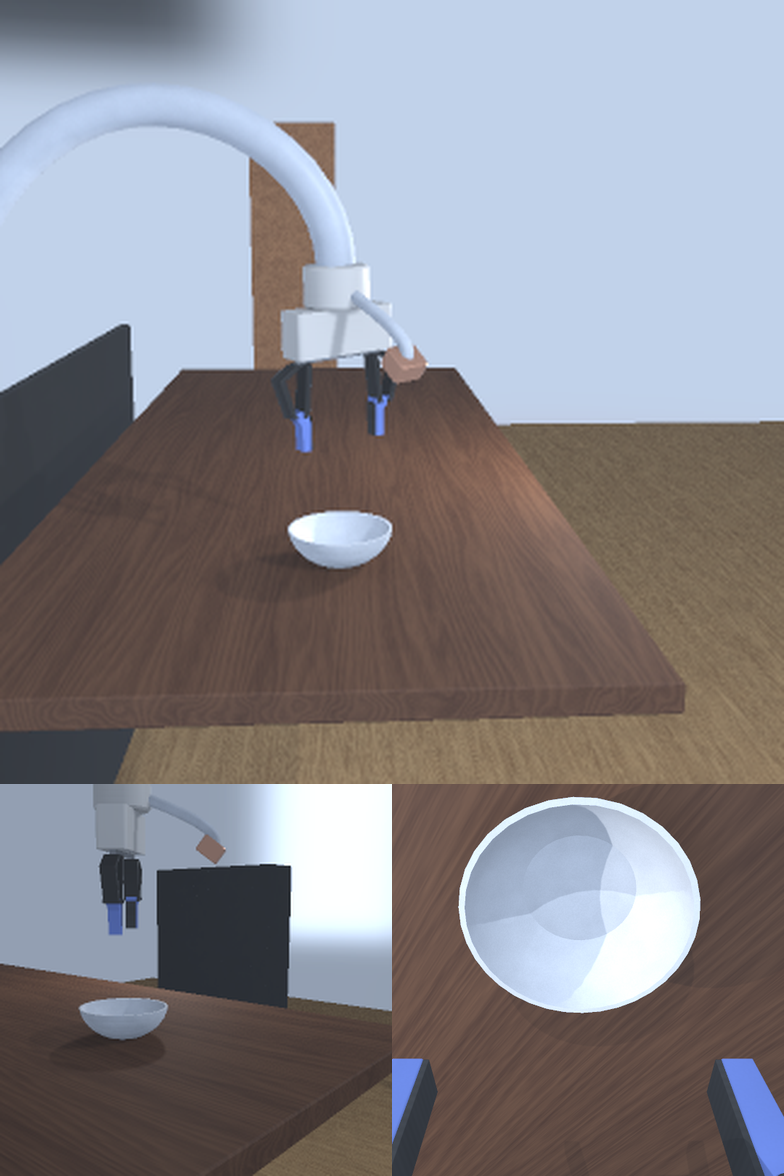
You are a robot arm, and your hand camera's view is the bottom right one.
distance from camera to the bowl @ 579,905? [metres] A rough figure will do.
0.25 metres.
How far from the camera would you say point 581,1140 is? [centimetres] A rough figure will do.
40 centimetres.
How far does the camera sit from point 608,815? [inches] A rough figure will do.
8 inches.
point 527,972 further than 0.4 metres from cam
Nope.
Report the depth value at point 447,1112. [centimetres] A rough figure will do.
38 centimetres.
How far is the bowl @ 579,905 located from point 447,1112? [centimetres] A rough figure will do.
23 centimetres.
